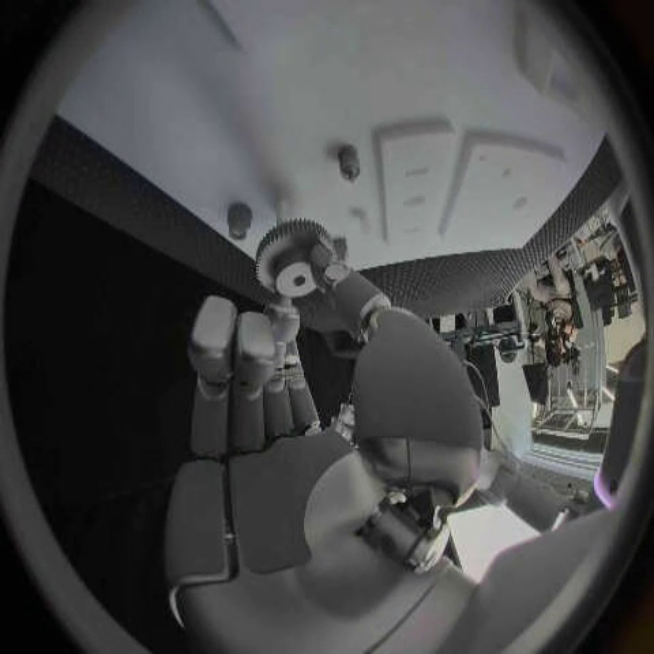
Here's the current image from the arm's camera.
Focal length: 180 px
Q1. Which has the larger distance to the camera, point (451, 225) or point (414, 259)? Format: JSON
A1. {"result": "point (414, 259)"}

Q2. Depth of point (211, 251) from the viewer in centimeters? Format: JSON
A2. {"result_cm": 20.1}

Q3. Distance of point (438, 173) from the lens in centimeters? Format: JSON
A3. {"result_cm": 10.5}

Q4. Not the pixel distance, the real one: how far is point (451, 225) from point (180, 168) in centimeters? Format: JSON
A4. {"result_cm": 25.5}

